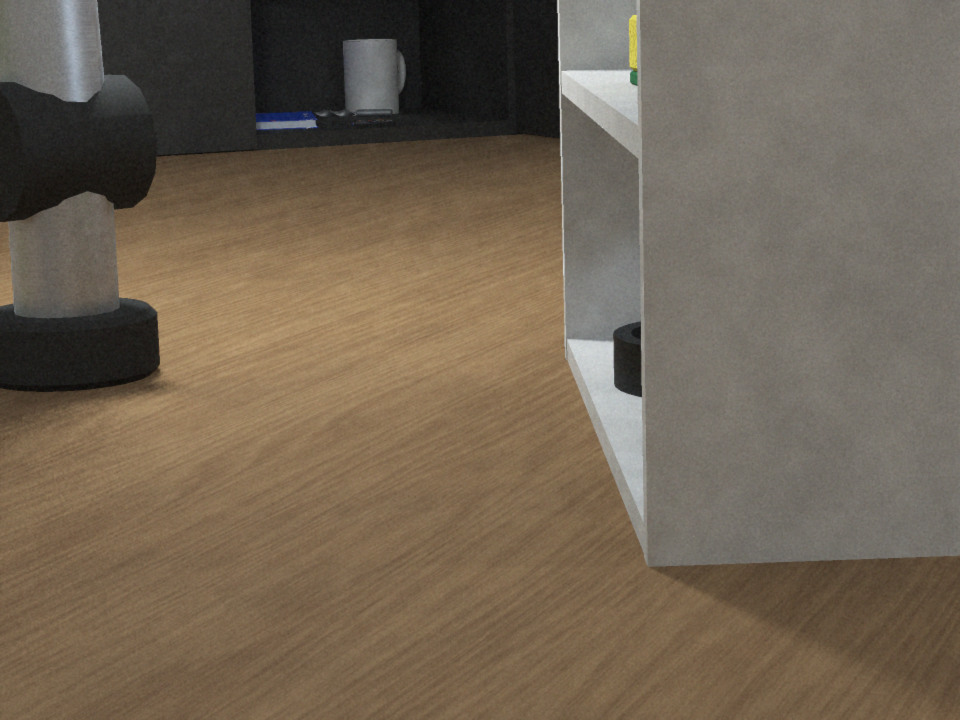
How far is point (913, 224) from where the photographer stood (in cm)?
71.6

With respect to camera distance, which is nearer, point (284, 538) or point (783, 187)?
point (783, 187)

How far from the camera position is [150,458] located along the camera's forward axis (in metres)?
0.920

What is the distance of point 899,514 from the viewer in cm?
73.5

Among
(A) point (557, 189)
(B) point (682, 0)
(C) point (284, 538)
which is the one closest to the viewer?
(B) point (682, 0)

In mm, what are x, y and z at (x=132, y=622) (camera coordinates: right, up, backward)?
(-112, -85, -689)

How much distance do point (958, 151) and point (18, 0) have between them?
530 mm

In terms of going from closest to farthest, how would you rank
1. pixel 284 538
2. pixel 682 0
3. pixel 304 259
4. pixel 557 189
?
1. pixel 682 0
2. pixel 284 538
3. pixel 304 259
4. pixel 557 189

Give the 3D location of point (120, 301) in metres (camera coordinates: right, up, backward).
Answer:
(-0.190, 0.031, -1.129)

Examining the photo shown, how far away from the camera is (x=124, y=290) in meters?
1.405

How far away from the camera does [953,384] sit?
727 millimetres

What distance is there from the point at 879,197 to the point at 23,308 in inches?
20.63

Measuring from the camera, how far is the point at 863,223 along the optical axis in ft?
2.348

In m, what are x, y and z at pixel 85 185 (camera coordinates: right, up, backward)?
(-0.198, 0.088, -1.072)

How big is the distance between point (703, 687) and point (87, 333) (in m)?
0.534

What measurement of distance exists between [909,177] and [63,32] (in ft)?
1.655

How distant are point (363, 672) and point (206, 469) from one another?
27.9 centimetres

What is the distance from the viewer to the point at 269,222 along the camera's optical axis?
1.756 m

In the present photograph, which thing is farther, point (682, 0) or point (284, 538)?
point (284, 538)

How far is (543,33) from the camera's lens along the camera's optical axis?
97.50 inches

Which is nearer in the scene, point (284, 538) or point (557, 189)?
point (284, 538)

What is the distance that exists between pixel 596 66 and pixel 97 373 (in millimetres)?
297

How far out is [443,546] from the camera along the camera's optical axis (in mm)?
768
